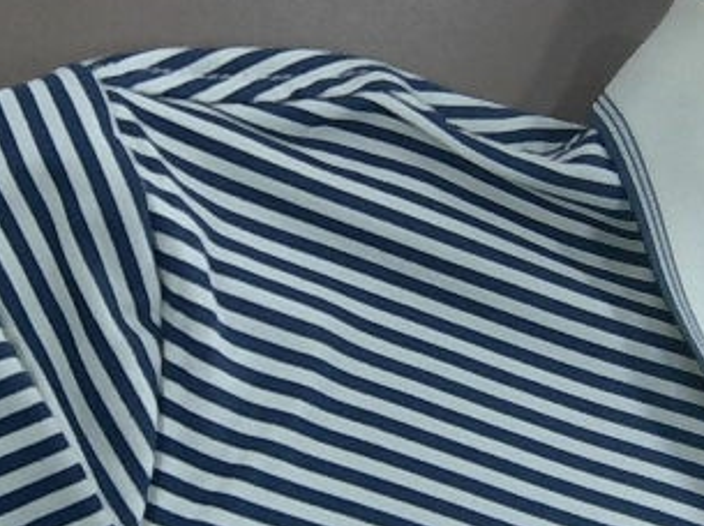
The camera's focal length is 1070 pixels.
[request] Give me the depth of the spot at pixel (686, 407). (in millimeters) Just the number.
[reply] 247
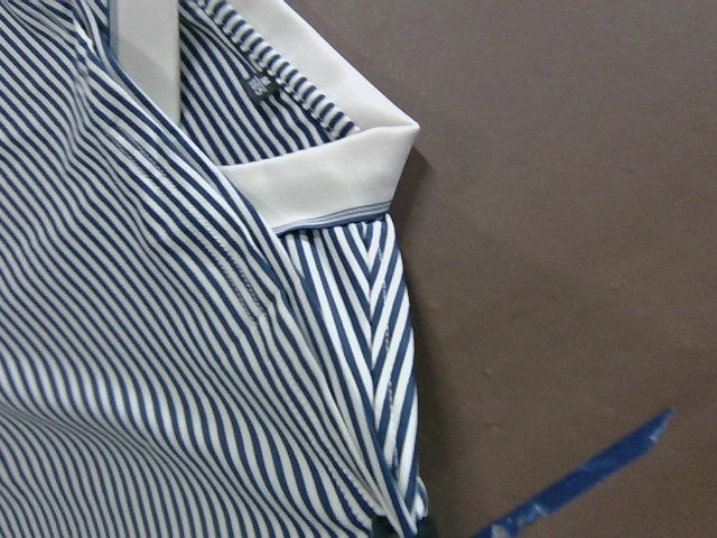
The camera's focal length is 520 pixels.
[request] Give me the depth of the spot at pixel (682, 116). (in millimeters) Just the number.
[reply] 226
